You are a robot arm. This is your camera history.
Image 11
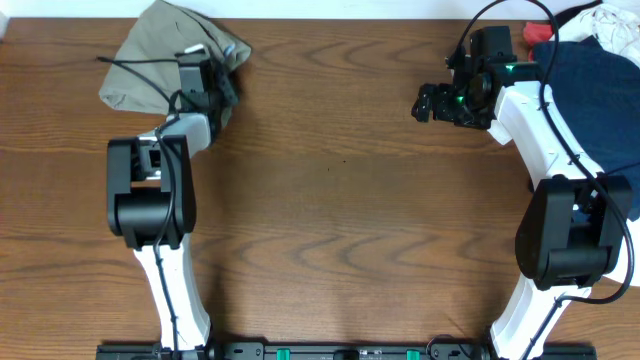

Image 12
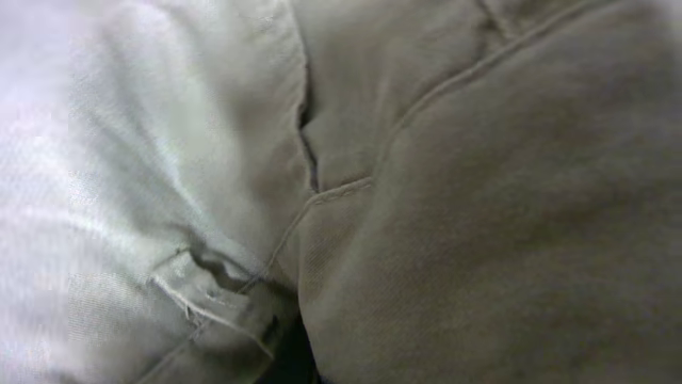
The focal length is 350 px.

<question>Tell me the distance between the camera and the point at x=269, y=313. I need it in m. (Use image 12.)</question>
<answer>0.110 meters</answer>
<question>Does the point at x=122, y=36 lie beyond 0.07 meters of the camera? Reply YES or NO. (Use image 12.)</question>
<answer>YES</answer>
